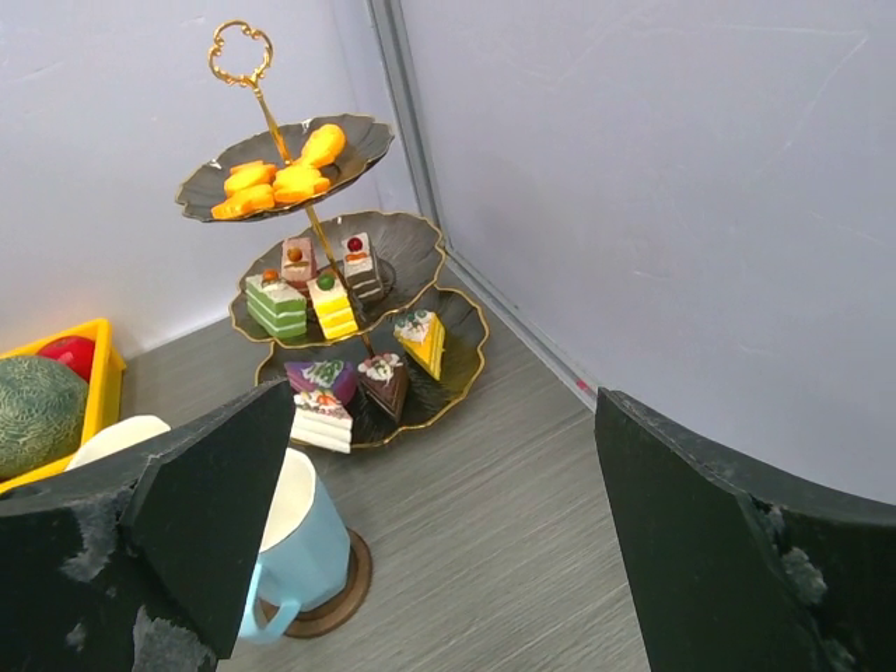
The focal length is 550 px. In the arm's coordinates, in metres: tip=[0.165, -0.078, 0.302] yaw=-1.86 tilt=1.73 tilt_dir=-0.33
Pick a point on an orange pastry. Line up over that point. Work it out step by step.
Orange pastry: pixel (259, 174)
Going straight down, the gripper lands: below the picture
Offset right in the picture: about -0.155 m
Offset up in the picture: about 0.297 m
Picture right, in the arm's axes = (cos(yaw), sin(yaw)) = (cos(-1.86), sin(-1.86)) = (-0.285, -0.958)
Picture up, in the arm's axes = (-sin(yaw), cos(yaw)) = (0.958, -0.285)
Move = offset right * picture right + offset up * picture up = -0.155 * (-0.285, -0.958) + 0.297 * (0.958, -0.285) = (0.329, 0.064) m
Goal = tip + move = (0.165, -0.078) + (0.329, 0.064) = (0.494, -0.014) m
Length of the move = sqrt(0.329^2 + 0.064^2) = 0.335 m
Lined up before the move (within 0.02 m)? 0.335 >= 0.02, so no
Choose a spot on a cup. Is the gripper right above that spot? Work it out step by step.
Cup: pixel (300, 573)
Going straight down, the gripper lands: below the picture
Offset right in the picture: about -0.144 m
Offset up in the picture: about 0.068 m
Picture right, in the arm's axes = (cos(yaw), sin(yaw)) = (cos(-1.86), sin(-1.86)) = (-0.285, -0.958)
Picture up, in the arm's axes = (-sin(yaw), cos(yaw)) = (0.958, -0.285)
Move = offset right * picture right + offset up * picture up = -0.144 * (-0.285, -0.958) + 0.068 * (0.958, -0.285) = (0.106, 0.119) m
Goal = tip + move = (0.165, -0.078) + (0.106, 0.119) = (0.271, 0.041) m
Length of the move = sqrt(0.106^2 + 0.119^2) = 0.159 m
Lined up (within 0.02 m)? 0.159 >= 0.02, so no
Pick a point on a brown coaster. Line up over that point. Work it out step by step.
Brown coaster: pixel (318, 622)
Going straight down, the gripper lands: below the picture
Offset right in the picture: about -0.157 m
Offset up in the picture: about 0.064 m
Picture right, in the arm's axes = (cos(yaw), sin(yaw)) = (cos(-1.86), sin(-1.86)) = (-0.285, -0.958)
Picture up, in the arm's axes = (-sin(yaw), cos(yaw)) = (0.958, -0.285)
Move = offset right * picture right + offset up * picture up = -0.157 * (-0.285, -0.958) + 0.064 * (0.958, -0.285) = (0.106, 0.132) m
Goal = tip + move = (0.165, -0.078) + (0.106, 0.132) = (0.271, 0.054) m
Length of the move = sqrt(0.106^2 + 0.132^2) = 0.169 m
Lined up before the move (within 0.02 m)? 0.169 >= 0.02, so no
